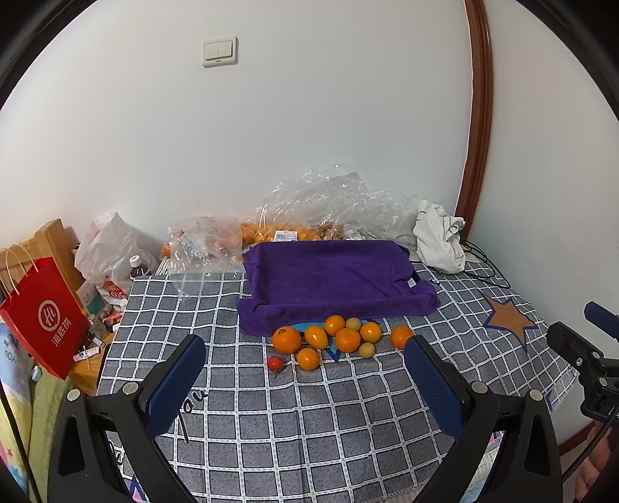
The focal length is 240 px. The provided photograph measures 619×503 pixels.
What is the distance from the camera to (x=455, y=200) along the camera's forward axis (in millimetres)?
712

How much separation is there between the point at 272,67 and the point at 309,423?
71.3cm

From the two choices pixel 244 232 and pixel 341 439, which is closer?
pixel 341 439

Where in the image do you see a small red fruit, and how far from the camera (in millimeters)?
(275, 364), 308 millimeters

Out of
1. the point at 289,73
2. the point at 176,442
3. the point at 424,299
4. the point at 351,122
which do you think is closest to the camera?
the point at 176,442

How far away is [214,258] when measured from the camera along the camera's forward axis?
485 millimetres

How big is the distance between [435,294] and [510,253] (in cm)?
41.5

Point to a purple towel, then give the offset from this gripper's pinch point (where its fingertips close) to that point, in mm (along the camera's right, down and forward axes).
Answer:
(333, 279), offset (56, -13, 354)

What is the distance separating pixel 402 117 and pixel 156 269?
802mm

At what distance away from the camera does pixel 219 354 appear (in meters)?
0.327

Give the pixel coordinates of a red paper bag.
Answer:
[43, 317]

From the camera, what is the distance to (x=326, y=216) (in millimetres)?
622

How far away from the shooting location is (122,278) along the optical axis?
483 mm

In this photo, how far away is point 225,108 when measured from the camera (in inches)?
18.50

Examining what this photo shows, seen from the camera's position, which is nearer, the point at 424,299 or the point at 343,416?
the point at 343,416

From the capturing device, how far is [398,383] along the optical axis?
0.966ft

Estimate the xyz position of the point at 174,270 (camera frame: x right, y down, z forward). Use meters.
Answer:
(-0.272, 0.004, 0.441)

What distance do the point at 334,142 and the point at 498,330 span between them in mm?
598

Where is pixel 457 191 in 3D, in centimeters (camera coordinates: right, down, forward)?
(53.8, -27.5, 69.2)

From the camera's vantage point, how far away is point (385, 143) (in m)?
0.580
